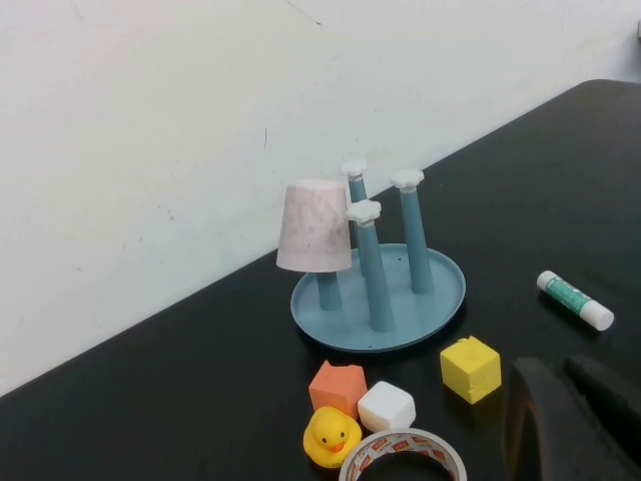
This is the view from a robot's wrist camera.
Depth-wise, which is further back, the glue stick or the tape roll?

glue stick

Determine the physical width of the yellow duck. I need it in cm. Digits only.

4.0

